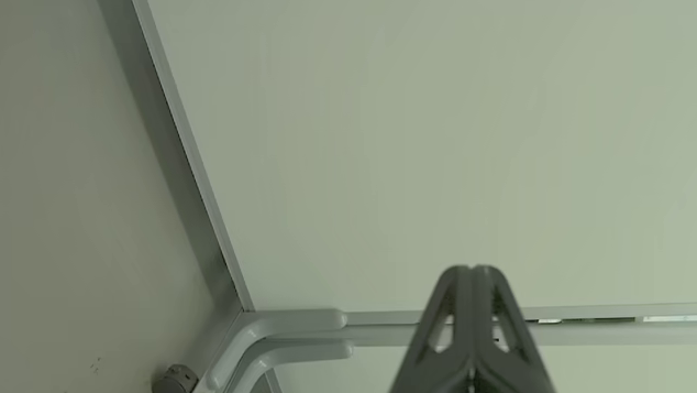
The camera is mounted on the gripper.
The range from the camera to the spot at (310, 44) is 72.8 cm.
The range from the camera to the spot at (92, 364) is 71.7 cm.
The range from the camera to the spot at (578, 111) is 67.8 cm.
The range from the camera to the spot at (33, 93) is 68.1 cm.
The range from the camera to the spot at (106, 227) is 76.6 cm.
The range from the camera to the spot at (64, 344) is 68.2 cm.
